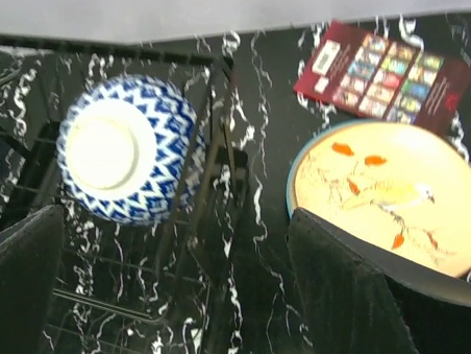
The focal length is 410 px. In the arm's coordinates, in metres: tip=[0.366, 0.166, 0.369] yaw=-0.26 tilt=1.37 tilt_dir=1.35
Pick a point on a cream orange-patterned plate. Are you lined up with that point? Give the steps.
Cream orange-patterned plate: at (386, 196)
Spot straight below the gripper: (243, 328)
Gap right in the image ≈ 0.177 m
Gap up in the image ≈ 0.134 m
Image right, in the arm's axes = (cos(yaw), sin(yaw)) = (cos(-0.26), sin(-0.26)) = (0.966, -0.257)
Image up, in the arm's axes = (-sin(yaw), cos(yaw)) = (0.257, 0.966)
Move = gap right · image right + gap up · image up = 0.177 · (0.966, -0.257) + 0.134 · (0.257, 0.966) = (0.205, 0.084) m
Target = tip + move = (0.366, 0.166) + (0.205, 0.084) = (0.571, 0.250) m
Distance to move = √(0.205² + 0.084²) = 0.222 m
Lined up (within 0.02 m)? 0.222 ≥ 0.02, so no
